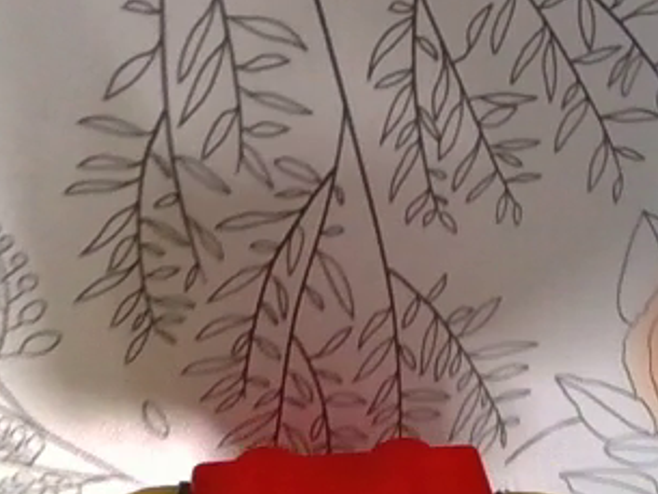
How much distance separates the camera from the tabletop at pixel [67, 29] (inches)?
About 3.3 in

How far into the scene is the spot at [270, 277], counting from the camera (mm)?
About 99 mm

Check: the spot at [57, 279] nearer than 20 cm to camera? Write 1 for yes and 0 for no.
1

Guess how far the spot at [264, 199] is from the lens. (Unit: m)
About 0.095 m

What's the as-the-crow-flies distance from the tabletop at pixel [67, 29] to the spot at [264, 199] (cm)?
About 2.7 cm

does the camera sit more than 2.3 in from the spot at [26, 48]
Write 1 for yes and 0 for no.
1

